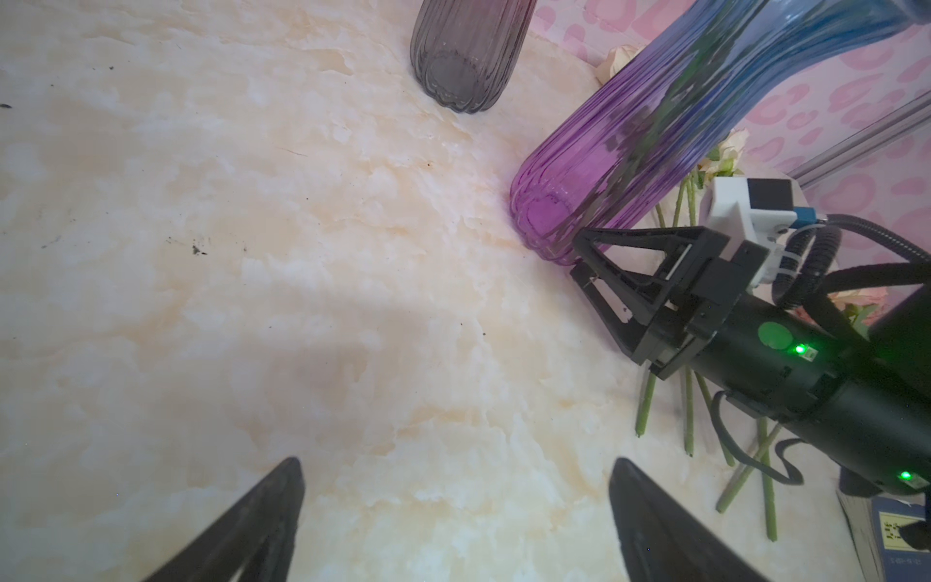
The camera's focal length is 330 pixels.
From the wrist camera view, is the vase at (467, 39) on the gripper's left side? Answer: no
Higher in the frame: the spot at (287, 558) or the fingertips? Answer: The fingertips are higher in the frame.
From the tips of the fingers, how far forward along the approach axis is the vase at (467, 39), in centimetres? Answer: That'd be 28.7 cm.
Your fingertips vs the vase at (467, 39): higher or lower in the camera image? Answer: The fingertips are lower in the camera image.
